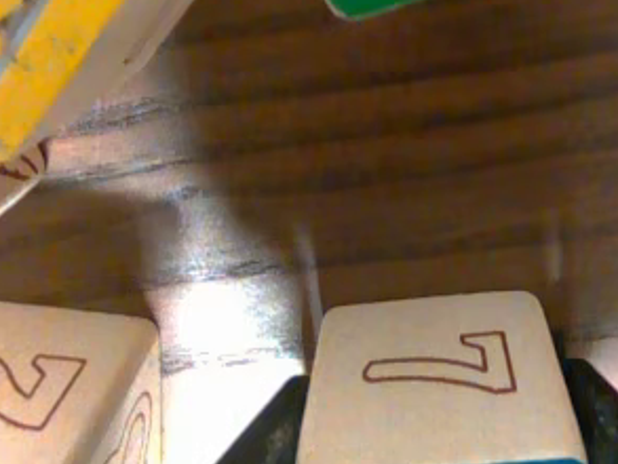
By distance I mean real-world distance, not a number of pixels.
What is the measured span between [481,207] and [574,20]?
1.00 inches

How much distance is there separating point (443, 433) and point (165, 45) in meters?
0.053

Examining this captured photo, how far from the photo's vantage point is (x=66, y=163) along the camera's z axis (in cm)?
8.9

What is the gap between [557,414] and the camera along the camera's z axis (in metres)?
0.071

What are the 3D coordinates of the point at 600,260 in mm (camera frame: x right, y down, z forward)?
(38, 4, 86)

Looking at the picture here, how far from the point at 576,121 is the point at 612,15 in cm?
1.3

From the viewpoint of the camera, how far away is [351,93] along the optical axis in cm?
8.0

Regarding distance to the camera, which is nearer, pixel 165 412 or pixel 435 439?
pixel 435 439

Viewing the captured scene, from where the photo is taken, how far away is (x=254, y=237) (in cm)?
9.0

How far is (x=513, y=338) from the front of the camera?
0.082m

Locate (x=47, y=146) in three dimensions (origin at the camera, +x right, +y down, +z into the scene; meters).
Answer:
(-0.031, -0.011, 0.088)

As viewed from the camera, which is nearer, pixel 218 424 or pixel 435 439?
pixel 435 439

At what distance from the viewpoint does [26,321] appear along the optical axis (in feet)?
0.318

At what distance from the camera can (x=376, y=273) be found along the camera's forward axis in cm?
9.1

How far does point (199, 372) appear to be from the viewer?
0.333 feet

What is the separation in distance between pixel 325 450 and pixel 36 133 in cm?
4.1

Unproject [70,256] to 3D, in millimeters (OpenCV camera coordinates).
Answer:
(-30, 3, 95)

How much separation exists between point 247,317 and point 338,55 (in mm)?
38

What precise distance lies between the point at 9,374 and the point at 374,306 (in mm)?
44

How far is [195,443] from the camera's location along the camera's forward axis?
10.8 centimetres

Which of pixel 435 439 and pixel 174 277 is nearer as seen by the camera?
pixel 435 439
